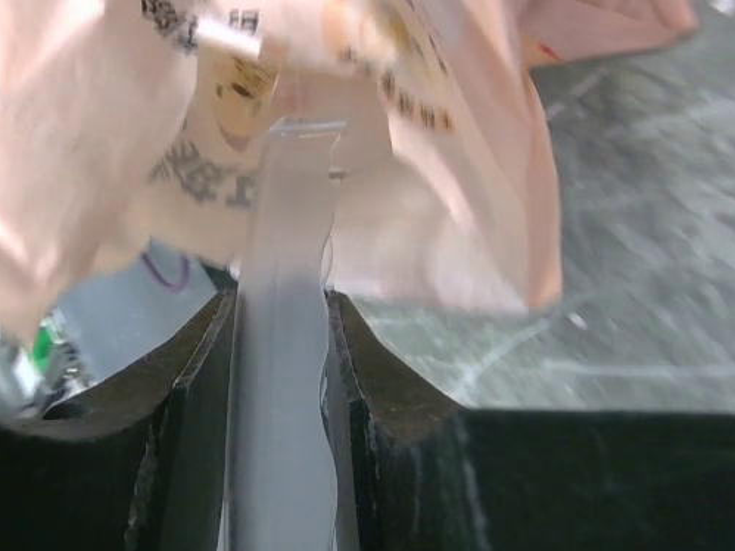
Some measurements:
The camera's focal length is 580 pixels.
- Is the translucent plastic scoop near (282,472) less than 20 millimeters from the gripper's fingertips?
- no
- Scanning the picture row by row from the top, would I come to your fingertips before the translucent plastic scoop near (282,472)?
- yes
